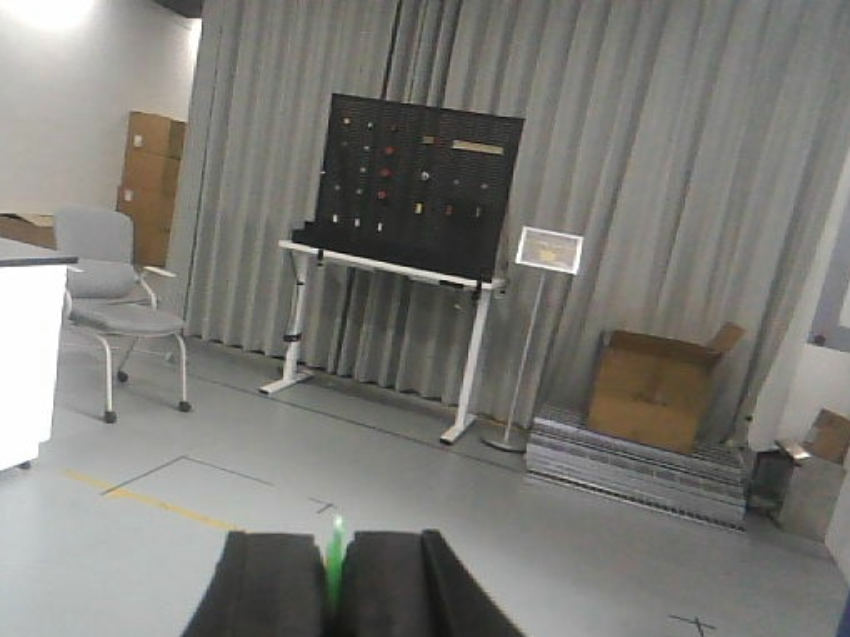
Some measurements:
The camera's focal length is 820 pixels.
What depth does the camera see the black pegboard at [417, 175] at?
Somewhere near 3971 mm.
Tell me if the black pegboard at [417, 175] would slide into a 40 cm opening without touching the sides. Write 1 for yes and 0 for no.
0
